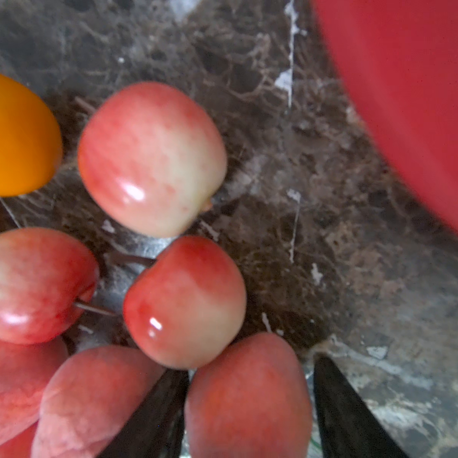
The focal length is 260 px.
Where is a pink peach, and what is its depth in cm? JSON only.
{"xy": [248, 396], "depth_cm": 7.1}
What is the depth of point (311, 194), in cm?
8.4
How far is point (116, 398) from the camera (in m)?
0.080
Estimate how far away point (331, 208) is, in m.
0.084
